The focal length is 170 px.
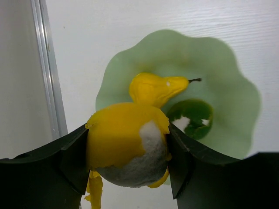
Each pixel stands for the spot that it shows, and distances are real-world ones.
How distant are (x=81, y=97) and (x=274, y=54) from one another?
13.06 inches

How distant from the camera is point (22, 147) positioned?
374 millimetres

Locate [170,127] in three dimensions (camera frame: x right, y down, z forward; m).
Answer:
(0.025, 0.016, 0.125)

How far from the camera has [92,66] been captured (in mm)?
325

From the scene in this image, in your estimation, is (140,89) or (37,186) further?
(140,89)

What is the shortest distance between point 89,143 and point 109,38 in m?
0.24

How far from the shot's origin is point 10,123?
13.69 inches

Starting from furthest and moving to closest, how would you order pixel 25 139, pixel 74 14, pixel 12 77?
pixel 25 139, pixel 12 77, pixel 74 14

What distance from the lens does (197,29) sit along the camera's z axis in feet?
0.85

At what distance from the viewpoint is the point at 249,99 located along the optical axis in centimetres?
21.4

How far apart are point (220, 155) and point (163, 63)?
20.0cm

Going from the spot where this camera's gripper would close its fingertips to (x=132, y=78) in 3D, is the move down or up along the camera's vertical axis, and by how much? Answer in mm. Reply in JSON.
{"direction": "up", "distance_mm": 60}

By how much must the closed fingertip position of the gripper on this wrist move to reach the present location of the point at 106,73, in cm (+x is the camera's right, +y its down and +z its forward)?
(-3.9, -6.7, 10.7)

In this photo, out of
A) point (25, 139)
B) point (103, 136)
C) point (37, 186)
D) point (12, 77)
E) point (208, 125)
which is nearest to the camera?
point (37, 186)

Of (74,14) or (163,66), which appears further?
(74,14)

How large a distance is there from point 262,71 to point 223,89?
0.07 meters

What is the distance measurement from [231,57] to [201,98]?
85mm

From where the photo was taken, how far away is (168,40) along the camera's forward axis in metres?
0.22

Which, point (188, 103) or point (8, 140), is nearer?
point (188, 103)

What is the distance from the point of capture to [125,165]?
99mm

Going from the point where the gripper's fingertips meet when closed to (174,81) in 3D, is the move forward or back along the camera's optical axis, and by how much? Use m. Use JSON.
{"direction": "forward", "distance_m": 0.106}

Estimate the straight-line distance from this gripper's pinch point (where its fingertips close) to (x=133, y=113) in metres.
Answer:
0.04

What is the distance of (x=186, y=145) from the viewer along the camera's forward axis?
0.299 ft

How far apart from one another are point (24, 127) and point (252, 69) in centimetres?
45.1

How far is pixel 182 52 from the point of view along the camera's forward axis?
9.21 inches

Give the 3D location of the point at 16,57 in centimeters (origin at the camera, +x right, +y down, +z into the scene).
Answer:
(-24.7, -10.1, 34.7)

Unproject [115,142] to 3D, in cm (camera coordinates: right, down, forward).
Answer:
(-1.2, 2.1, 9.9)
